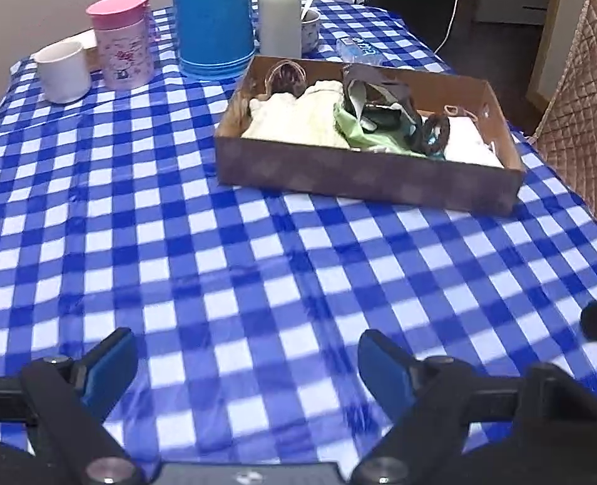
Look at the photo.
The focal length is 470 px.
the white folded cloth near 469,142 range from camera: 0.539 m.
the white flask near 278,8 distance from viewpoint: 0.635 m.
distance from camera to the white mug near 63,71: 0.613 m.
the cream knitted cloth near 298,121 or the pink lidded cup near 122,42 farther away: The pink lidded cup.
